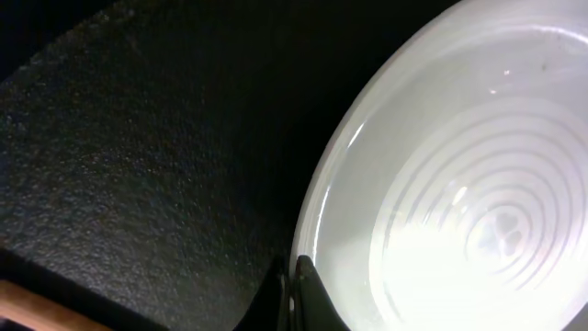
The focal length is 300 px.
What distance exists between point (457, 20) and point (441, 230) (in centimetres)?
7.4

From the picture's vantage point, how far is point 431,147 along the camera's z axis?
0.104 m

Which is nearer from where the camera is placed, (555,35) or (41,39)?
(41,39)

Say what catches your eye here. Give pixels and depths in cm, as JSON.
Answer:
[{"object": "plate", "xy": [441, 202], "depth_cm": 11.0}]

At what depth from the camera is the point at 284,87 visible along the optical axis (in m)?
0.094

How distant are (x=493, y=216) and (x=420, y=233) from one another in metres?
0.032

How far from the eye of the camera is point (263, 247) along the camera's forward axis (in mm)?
105

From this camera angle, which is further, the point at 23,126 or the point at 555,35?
the point at 555,35

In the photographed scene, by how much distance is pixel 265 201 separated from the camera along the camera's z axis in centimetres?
10.2

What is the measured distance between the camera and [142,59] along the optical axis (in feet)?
0.276

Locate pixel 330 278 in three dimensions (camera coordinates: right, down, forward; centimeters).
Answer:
(1.3, 4.0, 10.8)

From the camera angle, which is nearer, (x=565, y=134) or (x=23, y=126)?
(x=23, y=126)

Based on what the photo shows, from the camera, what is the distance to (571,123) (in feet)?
0.368

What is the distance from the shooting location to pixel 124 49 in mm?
82

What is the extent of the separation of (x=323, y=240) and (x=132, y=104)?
0.245ft

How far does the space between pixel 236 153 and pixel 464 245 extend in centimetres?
9.5

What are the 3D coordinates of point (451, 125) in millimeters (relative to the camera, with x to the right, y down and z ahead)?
(55, -14, 104)

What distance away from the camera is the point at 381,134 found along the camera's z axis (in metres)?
0.100
